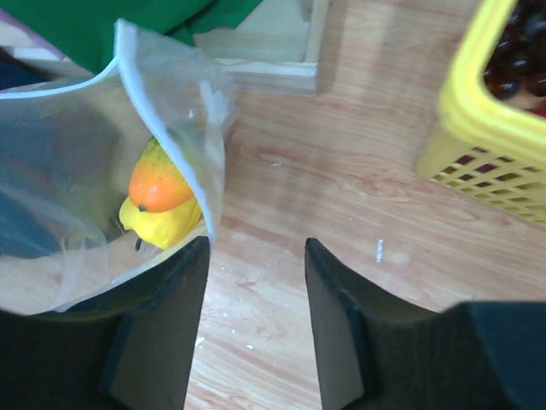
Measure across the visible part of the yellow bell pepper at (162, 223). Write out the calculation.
Physical size ≈ 7.9 cm
Endpoints: (121, 223), (196, 223)
Size in the image = 196 - 121 = 75 px
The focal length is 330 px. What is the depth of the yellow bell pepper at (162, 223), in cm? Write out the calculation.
Distance from the camera = focal length * physical size / size in the image = 330 * 7.9 / 75 = 34.8 cm
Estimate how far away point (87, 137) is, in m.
0.43
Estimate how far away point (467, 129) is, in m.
0.15
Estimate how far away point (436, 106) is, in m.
0.39
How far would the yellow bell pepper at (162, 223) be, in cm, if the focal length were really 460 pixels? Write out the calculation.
Distance from the camera = focal length * physical size / size in the image = 460 * 7.9 / 75 = 48.5 cm
